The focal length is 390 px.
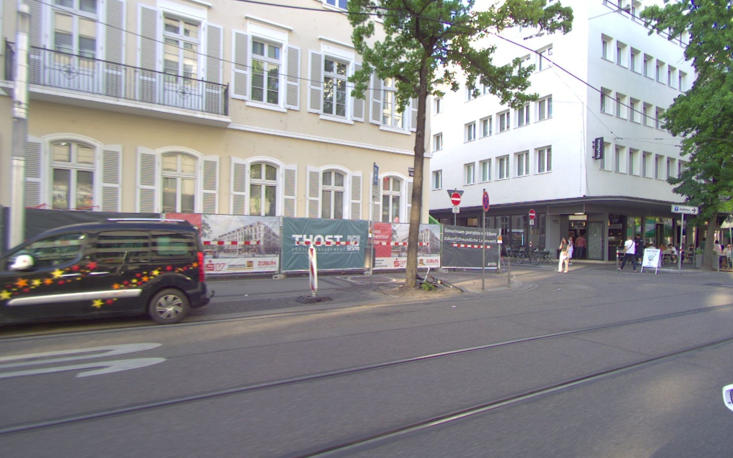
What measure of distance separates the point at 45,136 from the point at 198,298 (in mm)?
7253

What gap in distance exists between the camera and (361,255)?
48.3 ft

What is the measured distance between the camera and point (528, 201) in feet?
79.6

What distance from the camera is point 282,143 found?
1377cm

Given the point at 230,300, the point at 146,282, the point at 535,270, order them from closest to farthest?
the point at 146,282 → the point at 230,300 → the point at 535,270

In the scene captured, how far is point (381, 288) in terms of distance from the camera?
10856 mm

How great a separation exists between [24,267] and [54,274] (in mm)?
386

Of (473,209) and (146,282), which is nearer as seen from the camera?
(146,282)

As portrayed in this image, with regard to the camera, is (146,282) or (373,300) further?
(373,300)

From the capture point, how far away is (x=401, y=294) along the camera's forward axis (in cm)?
1001

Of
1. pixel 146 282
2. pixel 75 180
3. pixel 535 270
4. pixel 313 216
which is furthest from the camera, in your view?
pixel 535 270

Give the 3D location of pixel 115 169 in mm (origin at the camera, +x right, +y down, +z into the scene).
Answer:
(-7234, -1648, 11191)

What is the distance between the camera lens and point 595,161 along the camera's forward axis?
23.5m

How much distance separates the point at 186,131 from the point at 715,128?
2451 cm

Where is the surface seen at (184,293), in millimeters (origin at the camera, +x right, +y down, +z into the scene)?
(-3394, 1150, 7196)

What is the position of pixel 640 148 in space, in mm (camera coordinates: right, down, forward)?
(18383, -5152, 26198)

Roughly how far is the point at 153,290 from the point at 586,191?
23250mm

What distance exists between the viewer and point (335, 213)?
49.5 ft

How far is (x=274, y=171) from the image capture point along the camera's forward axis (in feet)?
45.1

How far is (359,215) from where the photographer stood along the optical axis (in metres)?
15.4

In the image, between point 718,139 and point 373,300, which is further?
point 718,139

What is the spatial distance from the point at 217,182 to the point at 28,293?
7.04m

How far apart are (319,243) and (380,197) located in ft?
11.5
